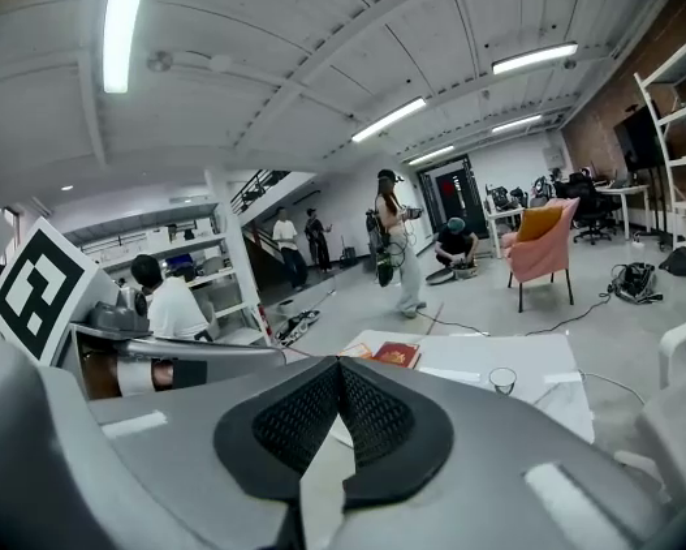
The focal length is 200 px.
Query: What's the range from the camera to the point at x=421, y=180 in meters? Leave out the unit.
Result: 5.73
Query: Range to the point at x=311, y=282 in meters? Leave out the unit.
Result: 4.14
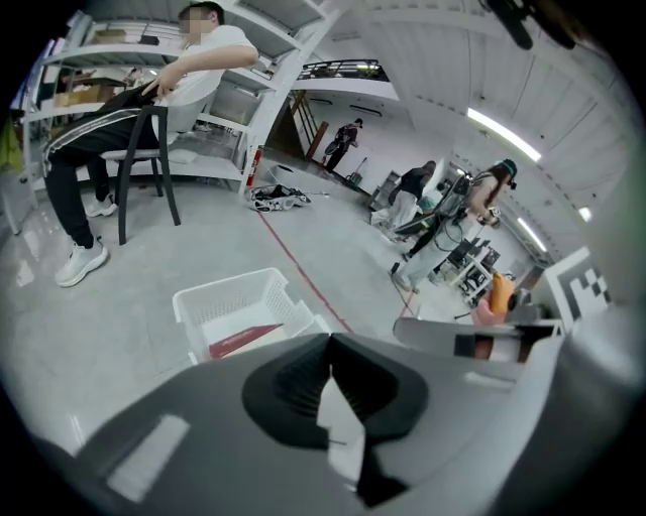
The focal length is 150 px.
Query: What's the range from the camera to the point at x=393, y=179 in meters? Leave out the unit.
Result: 3.69
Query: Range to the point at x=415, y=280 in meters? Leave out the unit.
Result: 1.47
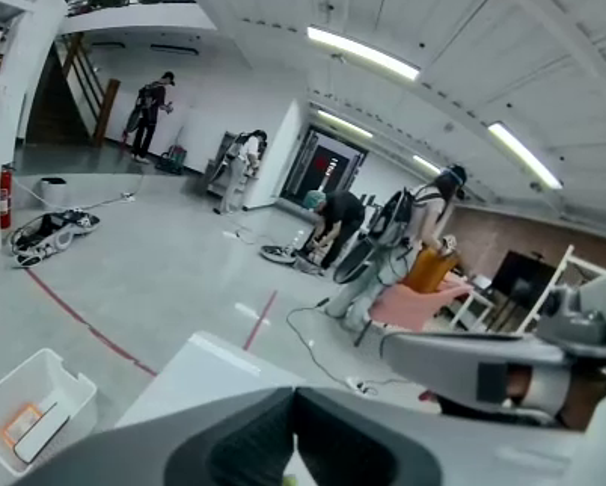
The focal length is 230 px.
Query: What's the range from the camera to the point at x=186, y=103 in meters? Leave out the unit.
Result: 3.90
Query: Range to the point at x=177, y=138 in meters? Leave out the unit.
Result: 4.02
